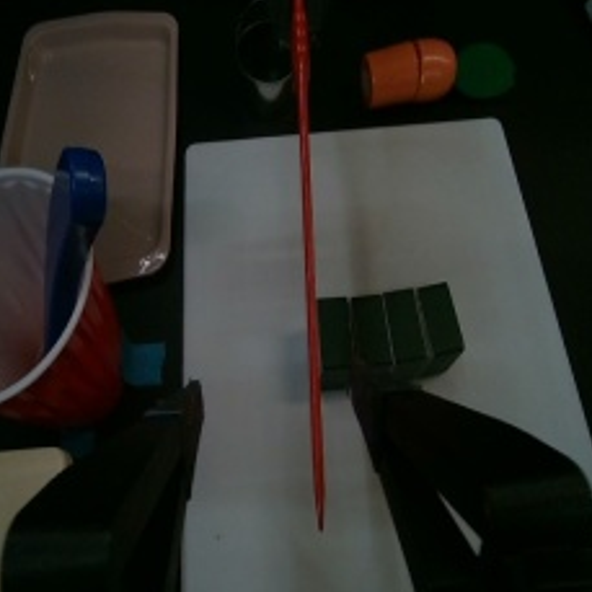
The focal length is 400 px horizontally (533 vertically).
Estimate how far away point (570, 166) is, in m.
0.324
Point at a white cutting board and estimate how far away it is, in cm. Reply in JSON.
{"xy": [438, 202], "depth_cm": 31.7}
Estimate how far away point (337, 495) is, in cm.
25.6
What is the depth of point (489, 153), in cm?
32.8
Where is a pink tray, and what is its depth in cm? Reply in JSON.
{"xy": [107, 84], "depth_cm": 37.2}
